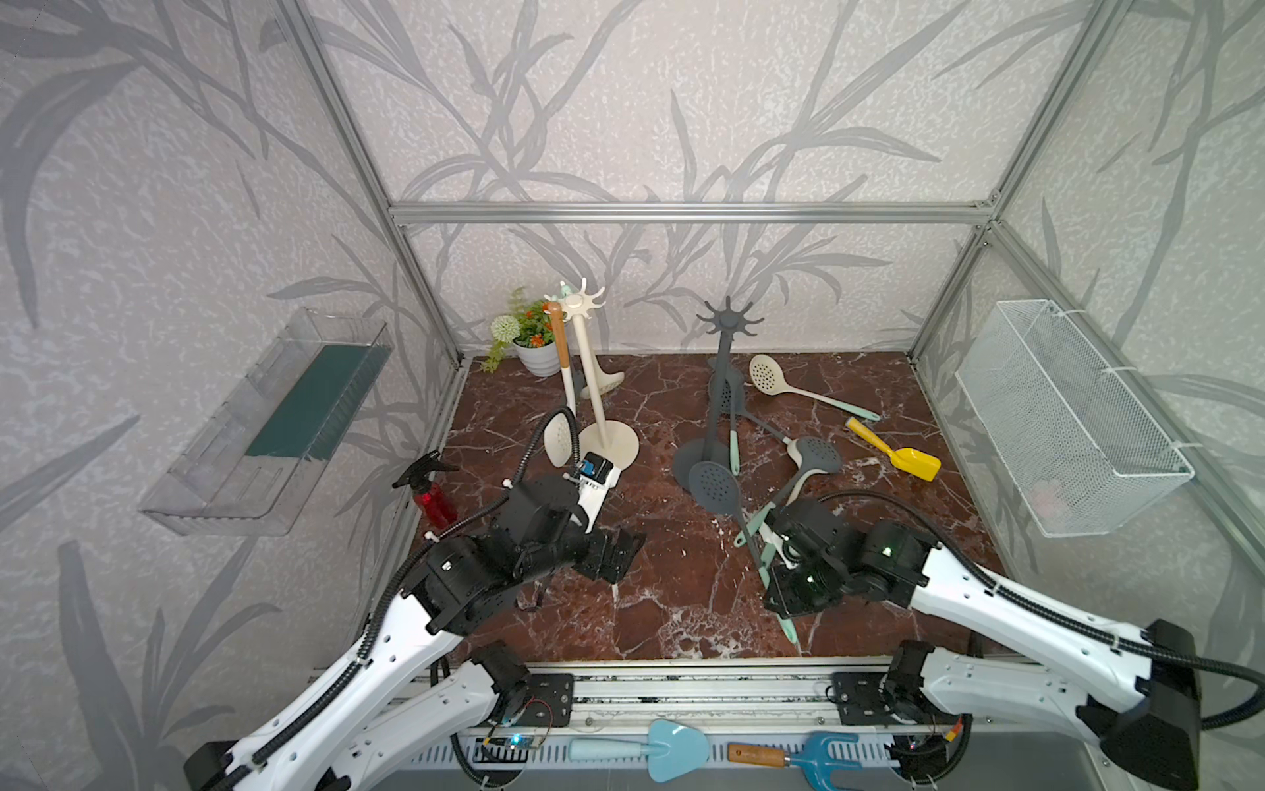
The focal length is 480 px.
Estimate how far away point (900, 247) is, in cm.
105.3
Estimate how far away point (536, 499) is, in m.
0.486
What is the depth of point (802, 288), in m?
1.136
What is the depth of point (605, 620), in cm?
83.1
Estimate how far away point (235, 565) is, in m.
0.650
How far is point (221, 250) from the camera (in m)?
0.624
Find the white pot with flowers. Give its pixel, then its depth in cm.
(524, 329), 107.8 cm
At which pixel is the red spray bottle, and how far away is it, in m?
(432, 503), 0.883 m
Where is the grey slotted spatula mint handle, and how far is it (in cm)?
(730, 380), 111.4 cm
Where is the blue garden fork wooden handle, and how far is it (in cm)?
(819, 745), 69.8 cm
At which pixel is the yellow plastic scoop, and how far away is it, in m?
(913, 463), 1.013 m
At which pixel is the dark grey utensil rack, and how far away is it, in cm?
(729, 320), 72.0 cm
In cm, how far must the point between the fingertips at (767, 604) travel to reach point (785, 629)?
4.8
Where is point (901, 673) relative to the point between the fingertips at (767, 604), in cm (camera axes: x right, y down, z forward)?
16.8, 6.2, -7.4
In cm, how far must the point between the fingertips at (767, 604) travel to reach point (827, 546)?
21.9
